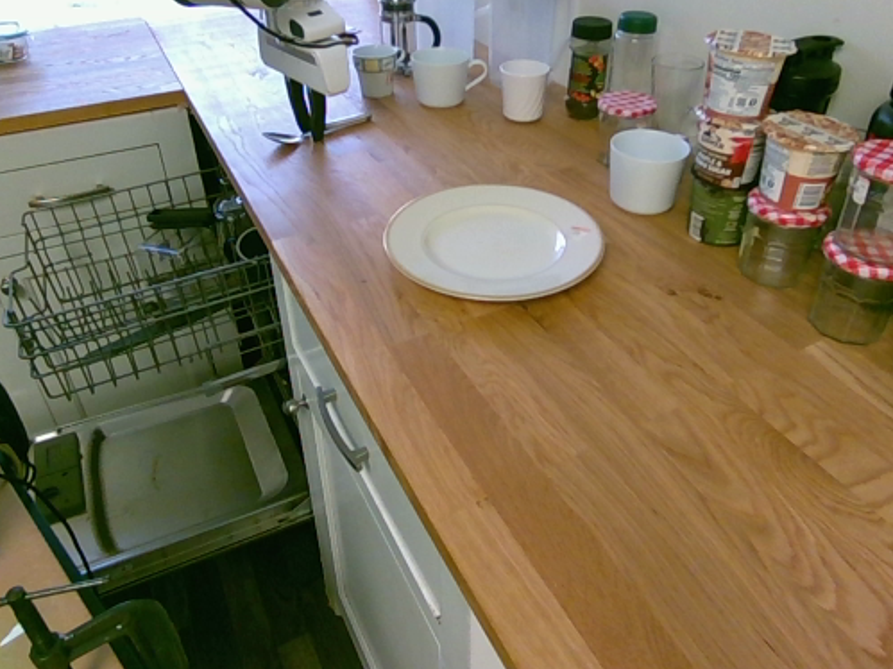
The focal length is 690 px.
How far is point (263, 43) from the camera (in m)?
1.077
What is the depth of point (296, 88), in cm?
107.6
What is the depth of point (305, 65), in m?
1.000
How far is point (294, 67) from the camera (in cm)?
102.8
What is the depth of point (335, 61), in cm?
96.7
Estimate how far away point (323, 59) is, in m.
0.955
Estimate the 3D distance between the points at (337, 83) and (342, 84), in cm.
1.0
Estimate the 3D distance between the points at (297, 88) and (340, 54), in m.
0.140
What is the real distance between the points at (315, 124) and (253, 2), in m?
0.232
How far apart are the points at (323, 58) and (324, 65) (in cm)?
1.0
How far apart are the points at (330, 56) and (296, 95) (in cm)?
14.6
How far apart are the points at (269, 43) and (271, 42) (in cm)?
0.7
